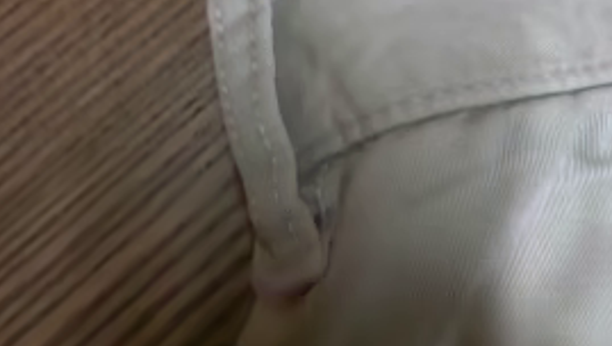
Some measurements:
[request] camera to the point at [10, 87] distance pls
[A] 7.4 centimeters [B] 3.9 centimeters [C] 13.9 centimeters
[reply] [C]
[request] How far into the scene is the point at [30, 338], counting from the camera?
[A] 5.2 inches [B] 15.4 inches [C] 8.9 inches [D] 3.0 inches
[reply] [A]
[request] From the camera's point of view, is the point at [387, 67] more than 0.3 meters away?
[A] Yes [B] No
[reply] [B]
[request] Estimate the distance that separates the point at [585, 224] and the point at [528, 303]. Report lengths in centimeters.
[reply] 1.6 centimeters
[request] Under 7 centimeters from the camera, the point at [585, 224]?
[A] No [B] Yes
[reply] [A]
